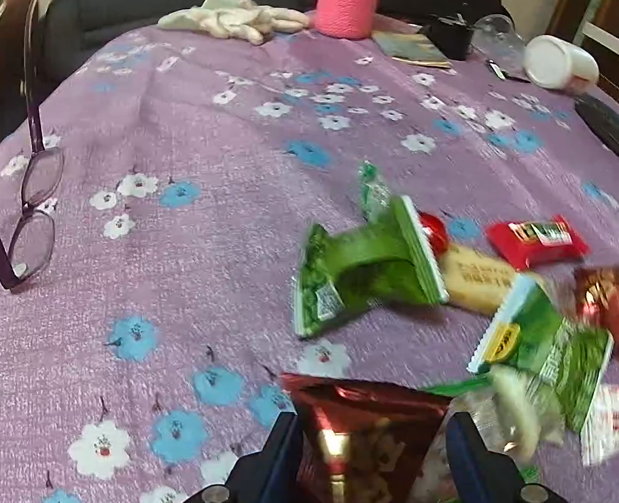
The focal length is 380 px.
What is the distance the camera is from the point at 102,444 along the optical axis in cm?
11.4

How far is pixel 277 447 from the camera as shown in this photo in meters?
0.087

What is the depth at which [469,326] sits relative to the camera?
16.0 centimetres

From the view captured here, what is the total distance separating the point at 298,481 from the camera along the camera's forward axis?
8.7 cm

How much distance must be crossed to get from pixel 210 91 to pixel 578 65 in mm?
488

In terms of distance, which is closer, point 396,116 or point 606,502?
point 606,502

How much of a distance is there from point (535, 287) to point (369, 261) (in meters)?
0.079

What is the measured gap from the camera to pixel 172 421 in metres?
0.124

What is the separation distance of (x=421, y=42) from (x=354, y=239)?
1.441 ft

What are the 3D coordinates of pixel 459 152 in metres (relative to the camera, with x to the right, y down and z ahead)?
(0.108, -0.078, 0.261)

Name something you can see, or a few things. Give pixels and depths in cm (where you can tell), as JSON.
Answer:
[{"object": "clear wrapper", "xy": [500, 419]}, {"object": "dark red packet", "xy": [365, 462], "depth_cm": 8.2}]

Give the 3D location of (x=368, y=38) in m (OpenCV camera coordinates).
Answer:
(0.068, -0.304, 0.467)

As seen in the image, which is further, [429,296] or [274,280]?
[274,280]

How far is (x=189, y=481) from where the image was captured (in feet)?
0.358

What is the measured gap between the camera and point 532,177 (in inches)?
10.06

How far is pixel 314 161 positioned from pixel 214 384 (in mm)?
151

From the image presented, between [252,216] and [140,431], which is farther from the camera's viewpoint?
[252,216]

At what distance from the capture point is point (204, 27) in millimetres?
440
